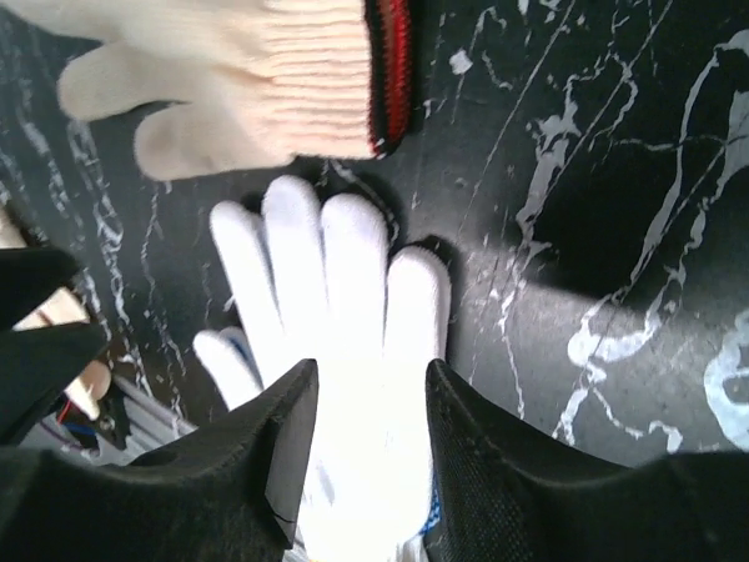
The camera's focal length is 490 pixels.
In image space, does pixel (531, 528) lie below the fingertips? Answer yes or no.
Yes.
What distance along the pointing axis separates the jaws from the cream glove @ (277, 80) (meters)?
About 0.092 meters.
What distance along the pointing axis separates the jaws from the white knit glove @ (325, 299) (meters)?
About 0.054 meters.
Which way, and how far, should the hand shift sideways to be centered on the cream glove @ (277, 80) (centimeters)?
Maybe 3.4 centimeters left.
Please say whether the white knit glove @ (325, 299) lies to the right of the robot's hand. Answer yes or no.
No.
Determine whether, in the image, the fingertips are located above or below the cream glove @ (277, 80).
In the image, the fingertips are below the cream glove @ (277, 80).
